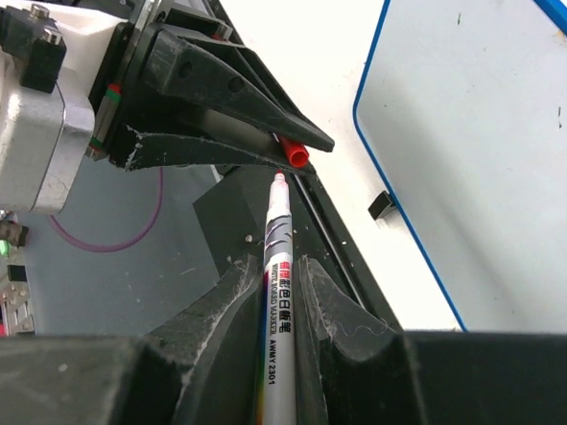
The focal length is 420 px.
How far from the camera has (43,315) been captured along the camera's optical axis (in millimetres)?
663

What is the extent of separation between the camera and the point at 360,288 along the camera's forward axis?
1.307ft

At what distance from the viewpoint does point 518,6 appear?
0.20 metres

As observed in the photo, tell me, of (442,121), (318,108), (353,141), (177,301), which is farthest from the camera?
(177,301)

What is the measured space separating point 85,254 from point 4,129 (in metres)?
0.57

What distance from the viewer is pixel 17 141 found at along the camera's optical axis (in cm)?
11.9

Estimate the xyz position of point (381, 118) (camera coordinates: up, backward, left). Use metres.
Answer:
(0.080, -0.353, -0.083)

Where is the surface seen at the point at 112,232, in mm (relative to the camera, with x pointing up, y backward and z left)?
(-29, -607, 248)

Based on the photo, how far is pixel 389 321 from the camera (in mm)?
380

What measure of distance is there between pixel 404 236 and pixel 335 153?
0.11 m

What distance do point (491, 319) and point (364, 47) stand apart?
0.30 metres

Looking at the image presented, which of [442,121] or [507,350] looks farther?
[442,121]

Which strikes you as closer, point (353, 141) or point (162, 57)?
point (162, 57)

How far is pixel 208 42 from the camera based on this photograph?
0.626 feet

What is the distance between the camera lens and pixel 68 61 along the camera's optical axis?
15.6 centimetres

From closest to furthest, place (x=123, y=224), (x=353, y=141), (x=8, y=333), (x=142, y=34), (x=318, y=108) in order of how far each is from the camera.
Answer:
(x=142, y=34), (x=353, y=141), (x=318, y=108), (x=123, y=224), (x=8, y=333)

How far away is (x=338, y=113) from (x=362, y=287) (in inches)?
7.20

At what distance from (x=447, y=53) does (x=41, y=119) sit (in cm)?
23.1

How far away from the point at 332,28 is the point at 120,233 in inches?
15.54

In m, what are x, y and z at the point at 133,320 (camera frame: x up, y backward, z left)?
(-0.143, -0.549, 0.197)

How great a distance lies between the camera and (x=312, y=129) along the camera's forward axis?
0.24 metres

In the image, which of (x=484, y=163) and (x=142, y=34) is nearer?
(x=142, y=34)

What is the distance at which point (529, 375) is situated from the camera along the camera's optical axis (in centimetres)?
3.0
